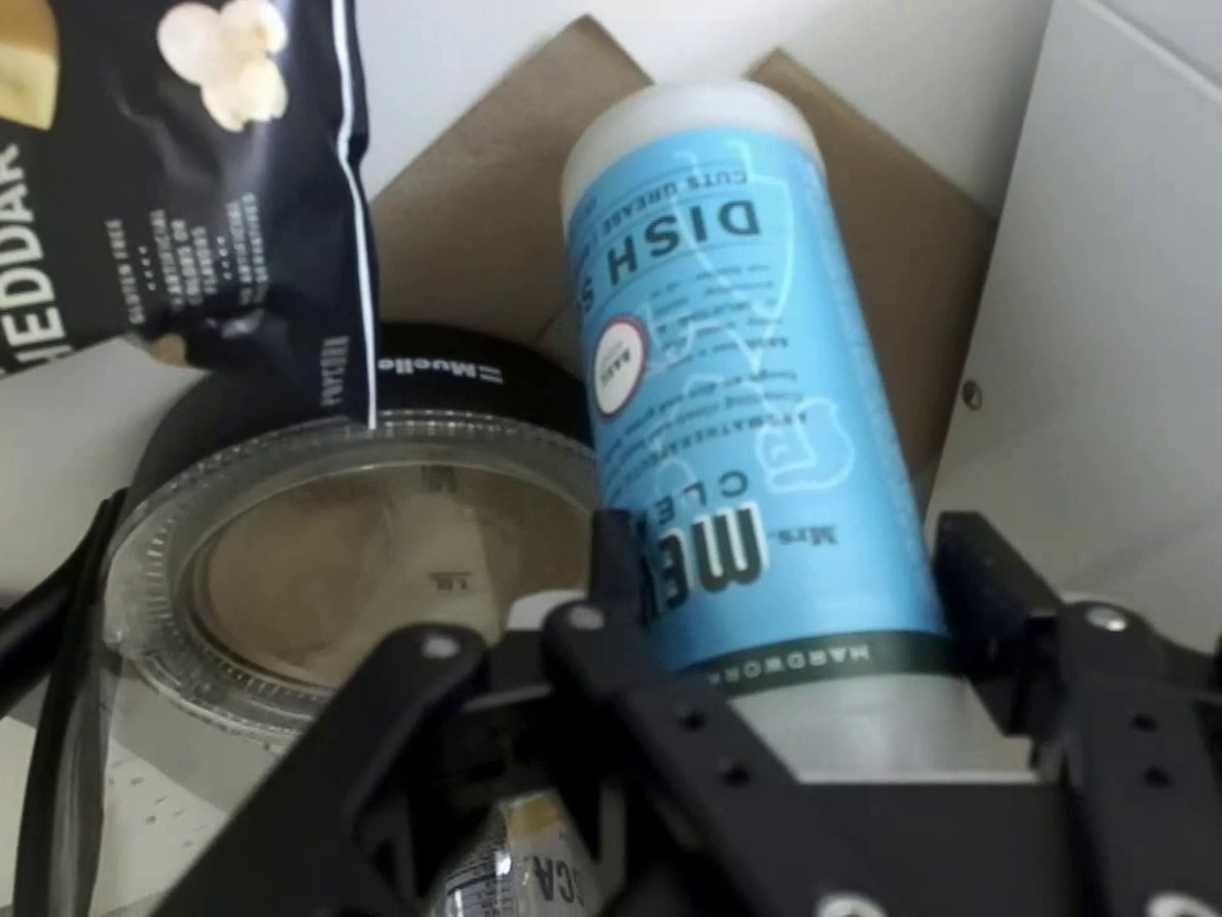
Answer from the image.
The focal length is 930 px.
Prompt: Teleop here, how wide is the blue label so I can set the jaws?
Response: 5.3 cm.

Prompt: I'd like the distance from the camera to the blue label.
Response: 15.8 cm.

